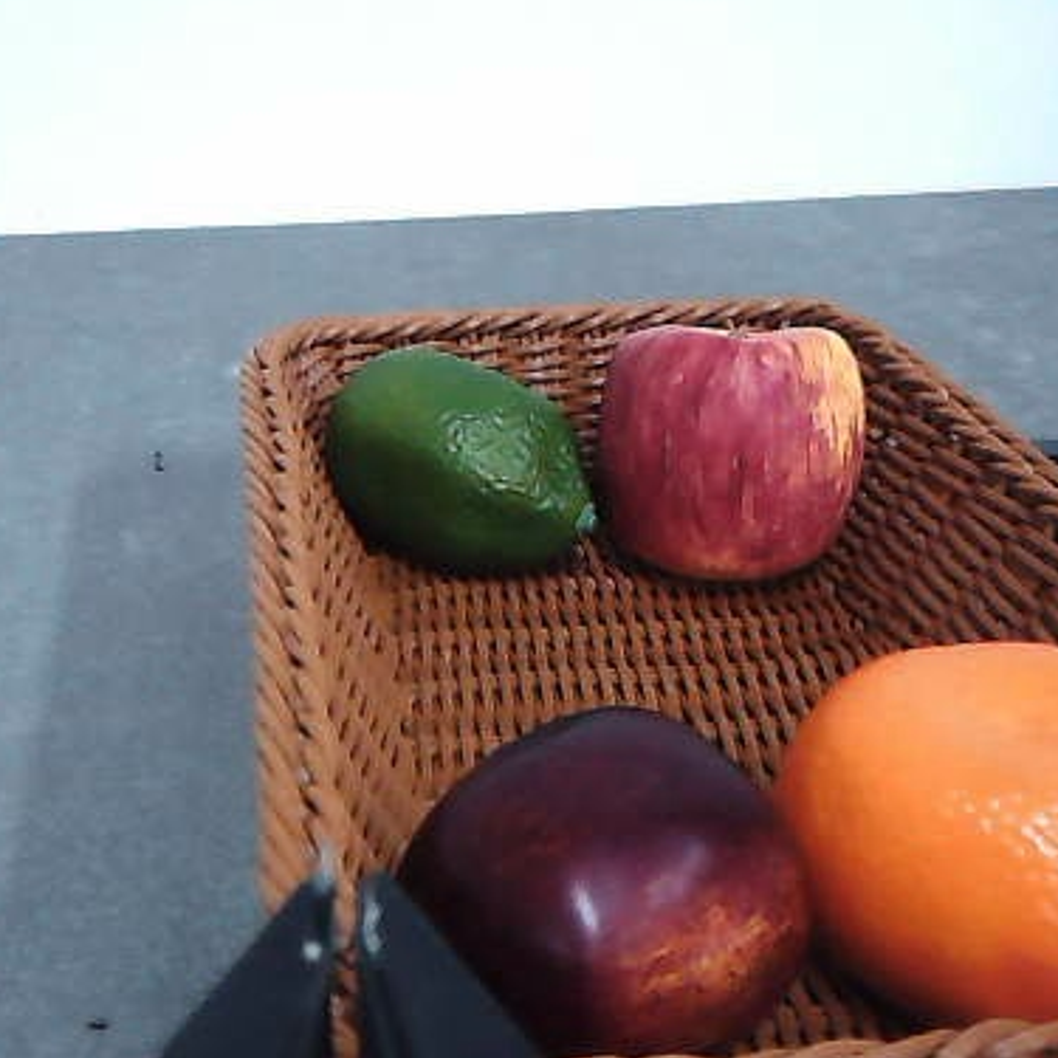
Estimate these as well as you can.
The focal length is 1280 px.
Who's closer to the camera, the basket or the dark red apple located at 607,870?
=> The dark red apple
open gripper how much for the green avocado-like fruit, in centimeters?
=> 5.8cm
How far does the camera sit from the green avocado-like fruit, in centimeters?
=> 34.6cm
